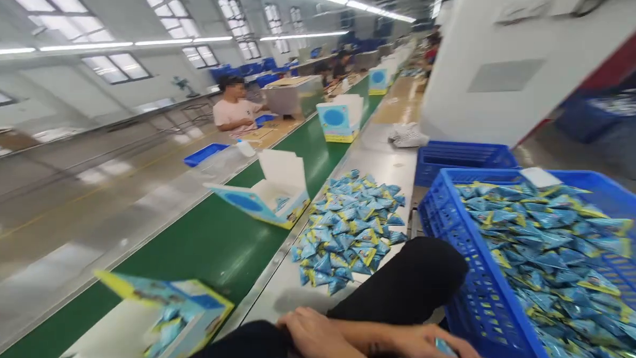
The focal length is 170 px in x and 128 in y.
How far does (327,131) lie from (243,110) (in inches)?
44.01

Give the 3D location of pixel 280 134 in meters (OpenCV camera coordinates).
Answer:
(-0.364, -0.568, 1.596)

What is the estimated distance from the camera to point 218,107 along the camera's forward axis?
1601mm

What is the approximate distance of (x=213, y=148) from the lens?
1.64 metres

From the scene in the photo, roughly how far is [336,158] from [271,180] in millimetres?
768

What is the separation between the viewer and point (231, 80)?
1.48 meters

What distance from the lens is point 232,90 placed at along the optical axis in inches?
59.82

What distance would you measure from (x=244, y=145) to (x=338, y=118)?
0.69 meters

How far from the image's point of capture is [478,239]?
1.523 feet

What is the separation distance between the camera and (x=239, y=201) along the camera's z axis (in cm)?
62.6

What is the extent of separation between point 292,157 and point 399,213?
0.57 meters

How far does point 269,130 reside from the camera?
1730 mm

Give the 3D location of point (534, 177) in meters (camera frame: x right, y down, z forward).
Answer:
(0.777, -0.006, 0.580)

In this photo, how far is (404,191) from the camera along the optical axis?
2.633ft

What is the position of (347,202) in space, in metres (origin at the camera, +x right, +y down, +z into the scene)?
(0.118, 0.127, 0.665)

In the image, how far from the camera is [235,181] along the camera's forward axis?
3.718 ft

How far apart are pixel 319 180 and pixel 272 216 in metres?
0.94

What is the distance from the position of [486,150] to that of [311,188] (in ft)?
5.39
